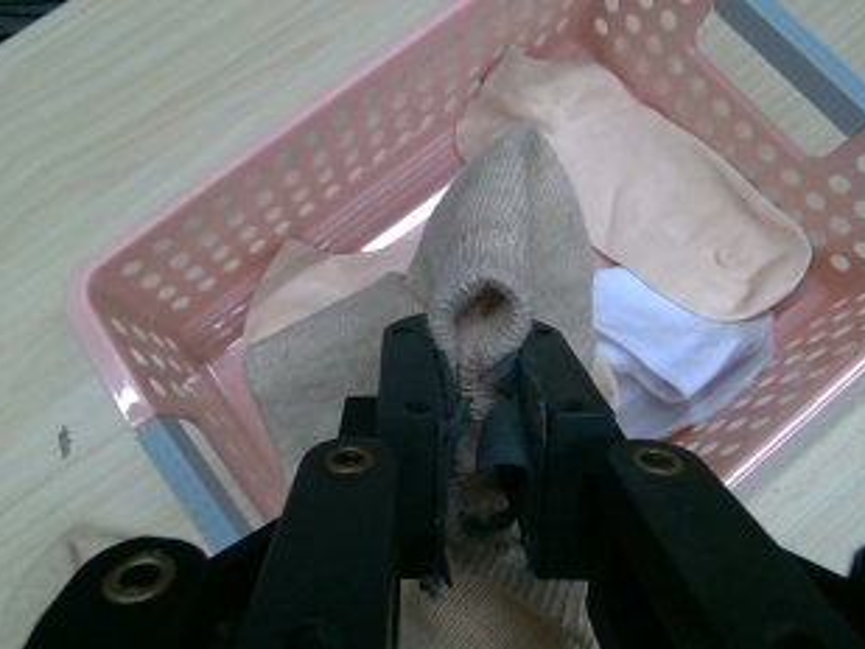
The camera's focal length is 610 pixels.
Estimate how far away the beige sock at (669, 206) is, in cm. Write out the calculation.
True size ≈ 17.9 cm
Endpoints: (488, 80), (789, 290)
Size in the image = √((789 - 488)² + (290 - 80)²) = 367 px
Depth = focal length · true size / size in the image = 610 · 17.9 / 367 = 29.8 cm
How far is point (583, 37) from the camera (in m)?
0.324
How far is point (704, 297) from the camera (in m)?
0.295
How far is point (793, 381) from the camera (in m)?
0.238
